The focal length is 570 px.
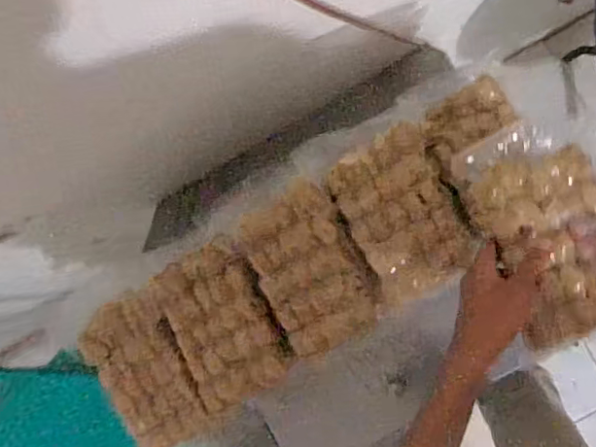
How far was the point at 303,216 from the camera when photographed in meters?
0.711

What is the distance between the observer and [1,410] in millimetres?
1345

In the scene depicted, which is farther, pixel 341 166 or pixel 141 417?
pixel 141 417

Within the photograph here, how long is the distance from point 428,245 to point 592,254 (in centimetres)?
20.0

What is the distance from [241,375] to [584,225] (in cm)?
46.4

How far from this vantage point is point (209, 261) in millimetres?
738

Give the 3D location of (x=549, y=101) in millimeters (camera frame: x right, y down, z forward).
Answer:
(651, -318, 1370)

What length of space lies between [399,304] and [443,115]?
0.249 m

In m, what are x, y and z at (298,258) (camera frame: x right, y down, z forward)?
(0.005, 0.043, 0.711)

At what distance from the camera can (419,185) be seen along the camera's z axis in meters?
0.670

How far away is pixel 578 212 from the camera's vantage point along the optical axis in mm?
518

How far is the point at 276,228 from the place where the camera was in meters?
0.718

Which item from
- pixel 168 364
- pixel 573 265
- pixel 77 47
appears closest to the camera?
pixel 573 265

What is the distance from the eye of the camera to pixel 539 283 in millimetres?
529

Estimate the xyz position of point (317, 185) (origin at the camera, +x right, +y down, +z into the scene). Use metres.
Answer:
(0.027, -0.048, 0.708)

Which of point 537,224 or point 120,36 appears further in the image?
point 120,36

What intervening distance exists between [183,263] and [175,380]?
0.157m

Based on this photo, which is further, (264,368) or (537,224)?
(264,368)

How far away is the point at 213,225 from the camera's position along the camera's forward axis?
0.743 metres

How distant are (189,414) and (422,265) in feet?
1.205

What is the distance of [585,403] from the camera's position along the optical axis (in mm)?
1417

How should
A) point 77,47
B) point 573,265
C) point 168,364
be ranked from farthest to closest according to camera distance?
point 168,364, point 77,47, point 573,265

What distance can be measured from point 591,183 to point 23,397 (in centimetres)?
128.9
